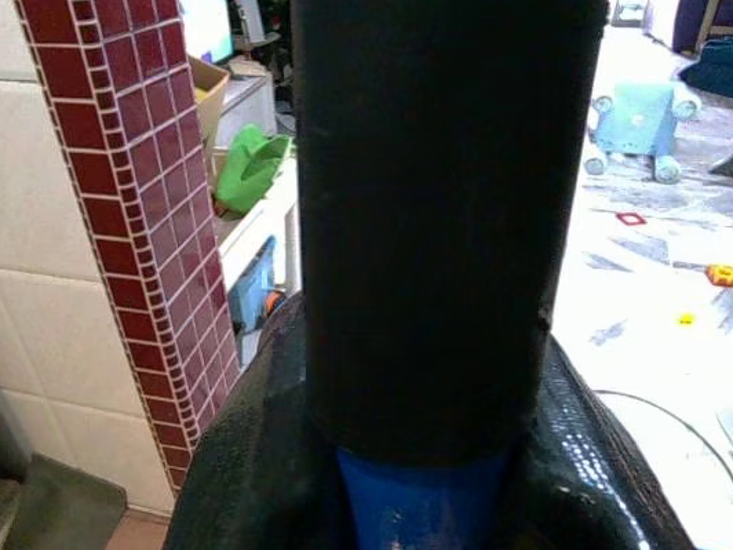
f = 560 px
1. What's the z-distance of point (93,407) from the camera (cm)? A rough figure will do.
roughly 79 cm
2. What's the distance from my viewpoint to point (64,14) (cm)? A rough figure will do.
roughly 46 cm
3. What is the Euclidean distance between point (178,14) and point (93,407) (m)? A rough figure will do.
roughly 0.55 m
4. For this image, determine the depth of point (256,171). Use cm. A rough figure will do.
roughly 111 cm
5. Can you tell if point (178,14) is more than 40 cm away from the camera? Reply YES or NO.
YES
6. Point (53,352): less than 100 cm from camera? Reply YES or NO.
YES
